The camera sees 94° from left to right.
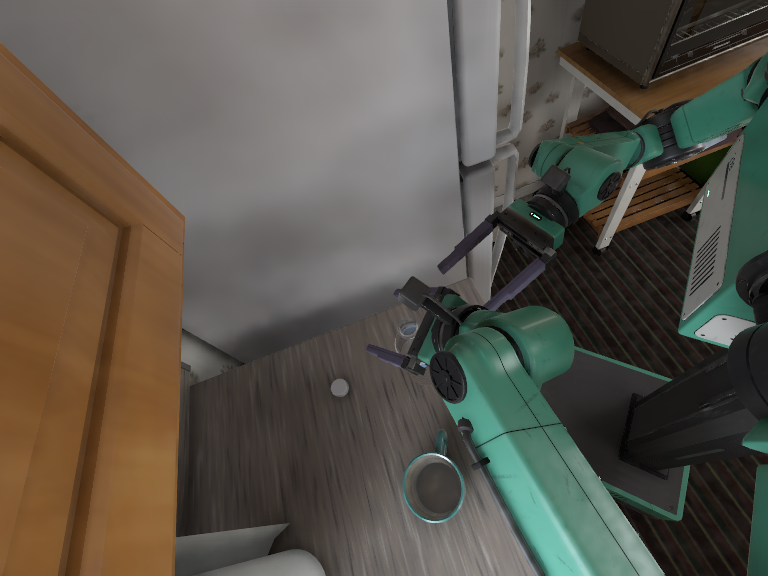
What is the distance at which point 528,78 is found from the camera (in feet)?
4.54

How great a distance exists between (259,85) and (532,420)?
1.469ft

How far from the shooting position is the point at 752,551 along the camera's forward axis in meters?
0.24

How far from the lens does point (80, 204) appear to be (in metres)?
0.23

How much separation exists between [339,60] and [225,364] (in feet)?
2.53

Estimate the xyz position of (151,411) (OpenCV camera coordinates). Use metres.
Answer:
(-0.137, 0.073, 0.209)

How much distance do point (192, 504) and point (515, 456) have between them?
637mm

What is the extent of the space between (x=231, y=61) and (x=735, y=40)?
1.38 m

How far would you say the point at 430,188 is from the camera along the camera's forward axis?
0.62m

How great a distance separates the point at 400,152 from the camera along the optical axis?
0.54 m

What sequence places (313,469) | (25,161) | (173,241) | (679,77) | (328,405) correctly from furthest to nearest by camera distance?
(679,77) → (328,405) → (313,469) → (173,241) → (25,161)

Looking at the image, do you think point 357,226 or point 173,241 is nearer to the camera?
point 173,241

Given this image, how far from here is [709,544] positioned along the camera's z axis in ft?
3.59

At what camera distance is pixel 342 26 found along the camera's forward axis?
1.281 ft

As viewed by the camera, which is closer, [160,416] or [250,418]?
[160,416]

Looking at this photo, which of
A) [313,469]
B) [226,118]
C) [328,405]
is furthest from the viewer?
[328,405]

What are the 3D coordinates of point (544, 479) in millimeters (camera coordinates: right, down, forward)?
(100, 120, 222)

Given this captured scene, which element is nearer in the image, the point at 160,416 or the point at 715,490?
the point at 160,416

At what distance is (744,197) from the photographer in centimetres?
36.3

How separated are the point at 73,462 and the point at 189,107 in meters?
0.40

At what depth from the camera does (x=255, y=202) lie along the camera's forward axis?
1.811 feet

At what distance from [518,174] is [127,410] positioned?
190.9cm

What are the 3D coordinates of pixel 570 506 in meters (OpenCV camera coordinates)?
(0.114, 0.133, 0.217)
